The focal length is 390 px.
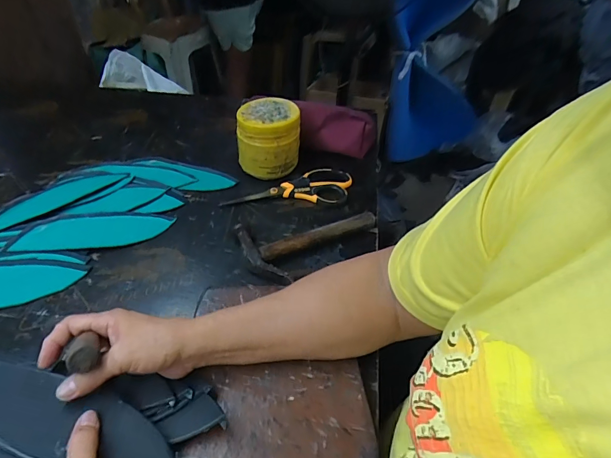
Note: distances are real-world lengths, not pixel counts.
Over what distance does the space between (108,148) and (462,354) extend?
0.649 m

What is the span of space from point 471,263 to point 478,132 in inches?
58.59

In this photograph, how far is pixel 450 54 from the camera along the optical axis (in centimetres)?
162.6

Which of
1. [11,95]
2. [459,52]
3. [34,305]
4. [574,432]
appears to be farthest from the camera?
[459,52]

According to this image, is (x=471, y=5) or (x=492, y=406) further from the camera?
(x=471, y=5)

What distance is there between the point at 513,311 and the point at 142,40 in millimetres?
1816

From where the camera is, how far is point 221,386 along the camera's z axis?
36.5 cm

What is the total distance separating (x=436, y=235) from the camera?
1.027 ft

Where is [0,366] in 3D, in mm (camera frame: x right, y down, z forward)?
(-267, 120, 312)

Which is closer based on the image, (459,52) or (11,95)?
(11,95)

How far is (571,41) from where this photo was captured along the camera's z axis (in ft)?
4.662

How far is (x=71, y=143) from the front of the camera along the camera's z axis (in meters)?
0.668

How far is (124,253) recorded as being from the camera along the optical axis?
49.1cm

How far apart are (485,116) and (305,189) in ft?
4.171

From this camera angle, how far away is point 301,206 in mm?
570

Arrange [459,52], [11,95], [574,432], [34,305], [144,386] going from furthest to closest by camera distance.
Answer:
[459,52] → [11,95] → [34,305] → [144,386] → [574,432]

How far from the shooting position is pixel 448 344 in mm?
263

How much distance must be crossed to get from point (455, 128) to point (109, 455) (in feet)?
5.647

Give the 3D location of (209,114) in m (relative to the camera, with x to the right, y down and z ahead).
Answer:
(-0.190, -0.223, 0.737)

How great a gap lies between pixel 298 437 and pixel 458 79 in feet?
5.492

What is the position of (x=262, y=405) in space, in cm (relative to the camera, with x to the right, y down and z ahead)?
(-4.1, 16.4, 35.7)

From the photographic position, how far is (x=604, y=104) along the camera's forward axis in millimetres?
201

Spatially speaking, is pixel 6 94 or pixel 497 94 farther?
pixel 497 94
